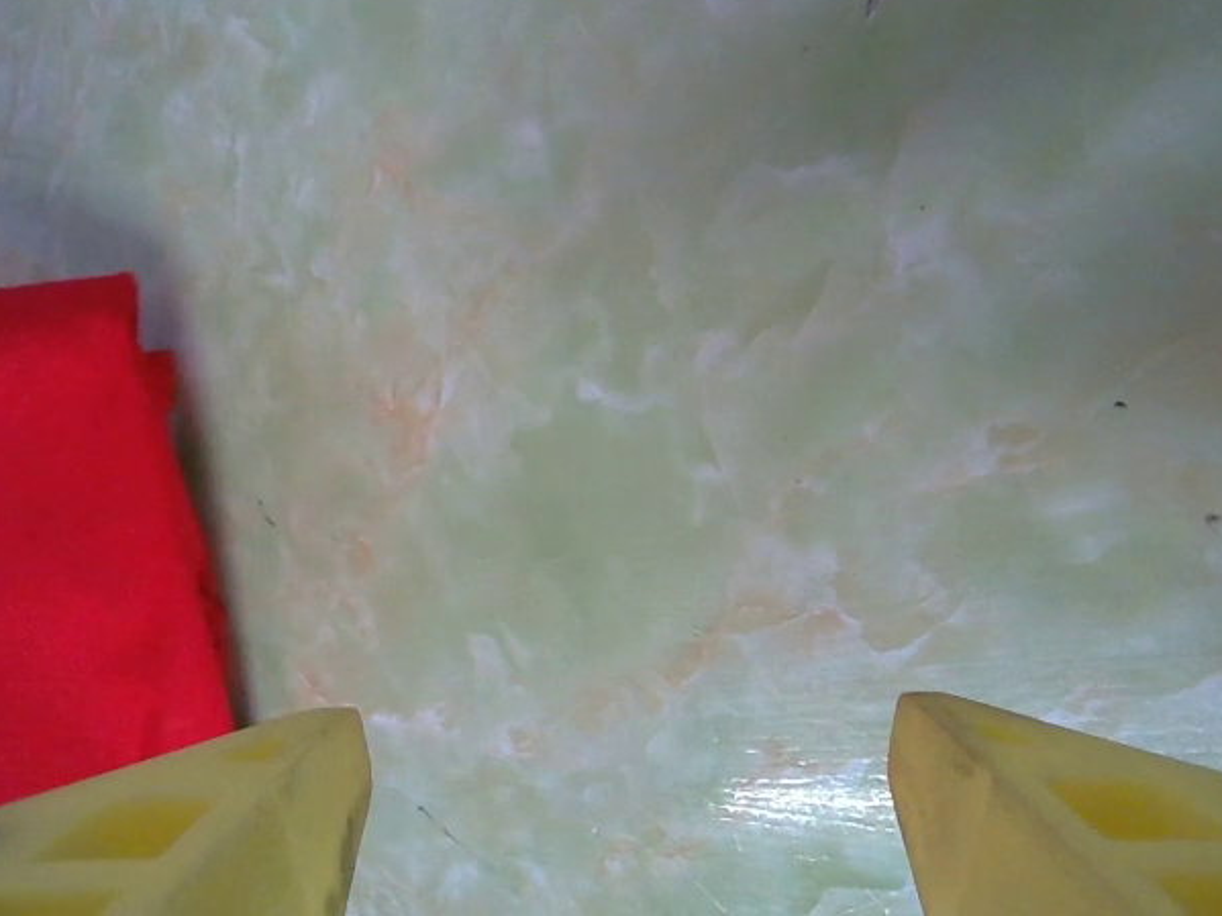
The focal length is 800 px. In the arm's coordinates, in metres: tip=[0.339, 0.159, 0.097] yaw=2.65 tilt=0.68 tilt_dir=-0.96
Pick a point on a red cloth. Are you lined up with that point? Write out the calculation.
Red cloth: at (88, 611)
Spot straight below the gripper: (866, 554)
Offset right in the image ≈ -0.251 m
Offset up in the image ≈ -0.047 m
Image right, in the arm's axes = (cos(yaw), sin(yaw)) = (cos(2.65), sin(2.65)) = (-0.882, 0.472)
Image up, in the arm's axes = (-sin(yaw), cos(yaw)) = (-0.472, -0.882)
Move = offset right × image right + offset up × image up = -0.251 × (-0.882, 0.472) + (-0.047) × (-0.472, -0.882) = (0.244, -0.077) m
Goal = tip + move = (0.339, 0.159) + (0.244, -0.077) = (0.583, 0.082) m
Length of the move = √(0.244² + (-0.077)²) = 0.256 m
Lined up (within 0.02 m)? 0.256 ≥ 0.02, so no
